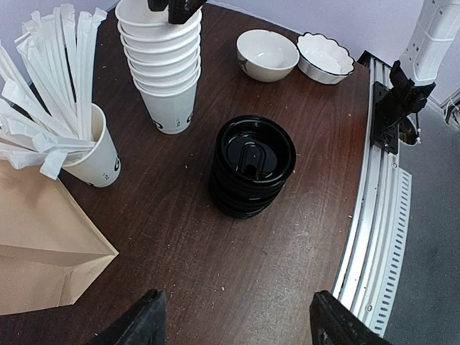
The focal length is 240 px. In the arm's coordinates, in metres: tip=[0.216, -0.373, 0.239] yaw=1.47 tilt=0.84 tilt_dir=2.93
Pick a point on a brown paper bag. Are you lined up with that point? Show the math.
Brown paper bag: pixel (54, 251)
Going straight down, the gripper lands at: (217, 286)
Error right in the picture ≈ -0.144 m
Error up in the picture ≈ 0.018 m
Picture right, in the arm's axes = (cos(yaw), sin(yaw)) = (cos(1.47), sin(1.47)) = (0.101, 0.995)
Picture up, in the arm's axes = (-sin(yaw), cos(yaw)) = (-0.995, 0.101)
Move = error right × picture right + error up × picture up = -0.144 × (0.101, 0.995) + 0.018 × (-0.995, 0.101) = (-0.032, -0.141) m
Goal = tip + move = (0.216, -0.373) + (-0.032, -0.141) = (0.184, -0.514) m
Length of the move = √((-0.032)² + (-0.141)²) = 0.145 m
Lined up (within 0.02 m)? 0.145 ≥ 0.02, so no
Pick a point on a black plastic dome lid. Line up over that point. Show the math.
Black plastic dome lid: pixel (256, 150)
Going straight down, the gripper lands at: (217, 286)
Error right in the picture ≈ 0.036 m
Error up in the picture ≈ 0.151 m
Picture right, in the arm's axes = (cos(yaw), sin(yaw)) = (cos(1.47), sin(1.47)) = (0.101, 0.995)
Picture up, in the arm's axes = (-sin(yaw), cos(yaw)) = (-0.995, 0.101)
Move = error right × picture right + error up × picture up = 0.036 × (0.101, 0.995) + 0.151 × (-0.995, 0.101) = (-0.147, 0.051) m
Goal = tip + move = (0.216, -0.373) + (-0.147, 0.051) = (0.069, -0.322) m
Length of the move = √((-0.147)² + 0.051²) = 0.156 m
Lined up before moving (within 0.02 m)? 0.156 ≥ 0.02, so no
